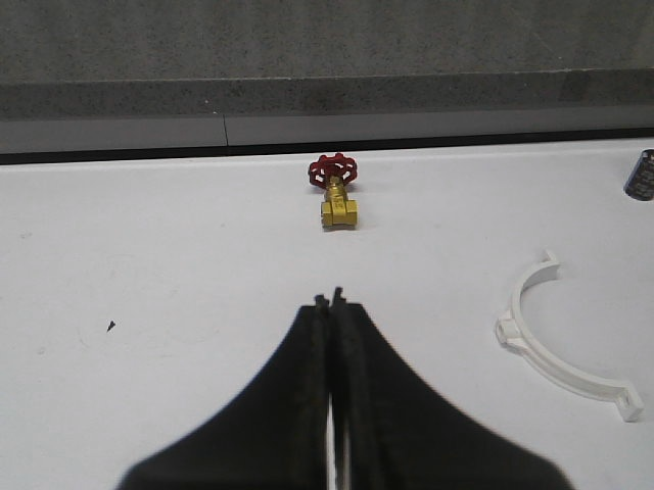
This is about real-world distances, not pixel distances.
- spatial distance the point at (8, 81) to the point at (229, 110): 217 millimeters.
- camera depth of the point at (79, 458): 328 millimeters.
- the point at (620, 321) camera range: 416 millimeters.
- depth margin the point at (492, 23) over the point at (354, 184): 89 millimeters.
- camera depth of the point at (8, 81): 506 millimeters.
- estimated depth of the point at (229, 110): 542 millimeters.
